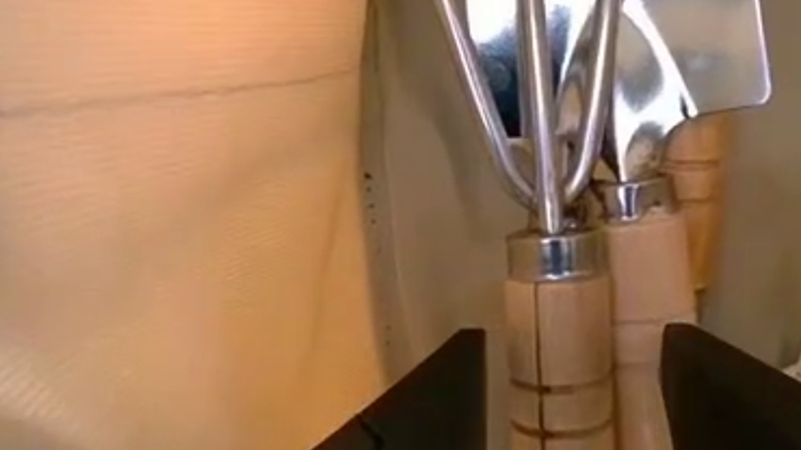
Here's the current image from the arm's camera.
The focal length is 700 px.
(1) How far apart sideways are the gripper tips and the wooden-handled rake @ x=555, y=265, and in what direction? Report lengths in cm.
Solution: left: 0.3 centimeters
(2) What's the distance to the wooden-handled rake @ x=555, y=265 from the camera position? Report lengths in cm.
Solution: ~9.8 centimeters
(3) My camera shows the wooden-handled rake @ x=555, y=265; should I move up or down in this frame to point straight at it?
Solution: up
